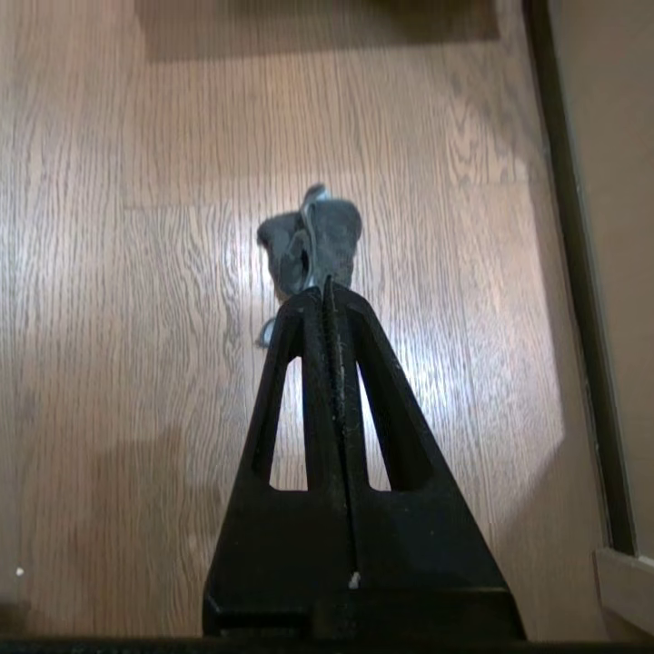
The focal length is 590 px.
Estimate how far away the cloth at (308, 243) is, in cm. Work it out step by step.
Actual size ≈ 11.1 cm
Opposite edges: (268, 258), (362, 224)
Size in the image = sqrt((362 - 268)^2 + (258 - 224)^2) = 100 px
Depth = focal length * actual size / size in the image = 590 * 11.1 / 100 = 65.5 cm
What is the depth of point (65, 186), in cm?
68.4
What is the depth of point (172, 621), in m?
0.600
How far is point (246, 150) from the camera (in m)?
0.693
